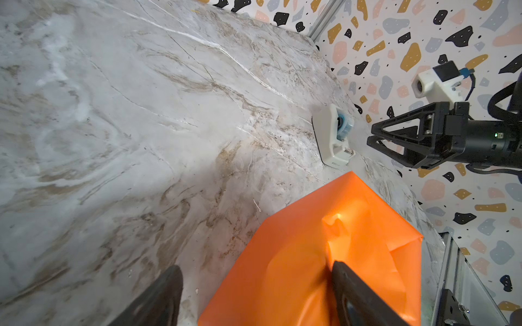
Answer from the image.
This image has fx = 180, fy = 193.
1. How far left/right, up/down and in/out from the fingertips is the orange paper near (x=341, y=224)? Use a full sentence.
The TCP reaches the orange paper after a tool-frame translation of 0.051 m to the right, 0.009 m up and 0.023 m forward.
